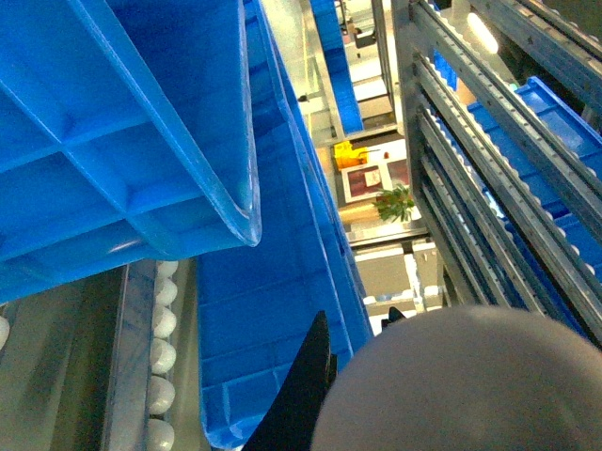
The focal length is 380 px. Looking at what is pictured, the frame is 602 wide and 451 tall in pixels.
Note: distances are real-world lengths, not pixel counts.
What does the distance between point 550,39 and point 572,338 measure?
521 millimetres

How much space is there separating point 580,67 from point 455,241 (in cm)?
70.0

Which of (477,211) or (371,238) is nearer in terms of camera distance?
(477,211)

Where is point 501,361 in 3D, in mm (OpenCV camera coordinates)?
(34, 23, 68)

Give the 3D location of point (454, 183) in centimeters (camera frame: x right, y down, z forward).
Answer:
(36.1, -12.9, 94.7)

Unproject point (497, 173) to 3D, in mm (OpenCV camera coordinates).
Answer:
(356, -119, 722)

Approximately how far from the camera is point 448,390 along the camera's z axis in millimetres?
67

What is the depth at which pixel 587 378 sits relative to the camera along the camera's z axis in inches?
2.49

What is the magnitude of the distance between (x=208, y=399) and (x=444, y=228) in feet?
3.12

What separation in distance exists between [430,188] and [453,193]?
182 millimetres

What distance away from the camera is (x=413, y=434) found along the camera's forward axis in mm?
64

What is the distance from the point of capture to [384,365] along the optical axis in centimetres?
7.7

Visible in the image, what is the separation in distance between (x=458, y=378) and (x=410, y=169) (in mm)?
1182

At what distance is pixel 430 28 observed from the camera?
31.40 inches

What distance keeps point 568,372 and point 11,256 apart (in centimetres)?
16.3

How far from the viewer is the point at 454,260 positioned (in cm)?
109.6

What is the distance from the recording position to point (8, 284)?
14.4cm

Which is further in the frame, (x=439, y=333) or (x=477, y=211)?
(x=477, y=211)

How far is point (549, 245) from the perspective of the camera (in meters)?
0.62

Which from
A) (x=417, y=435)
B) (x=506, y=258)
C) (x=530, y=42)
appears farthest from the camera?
(x=506, y=258)

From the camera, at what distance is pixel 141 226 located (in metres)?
0.13

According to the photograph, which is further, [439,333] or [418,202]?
[418,202]

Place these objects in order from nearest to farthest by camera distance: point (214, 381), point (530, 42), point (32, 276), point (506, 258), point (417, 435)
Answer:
1. point (417, 435)
2. point (32, 276)
3. point (214, 381)
4. point (530, 42)
5. point (506, 258)
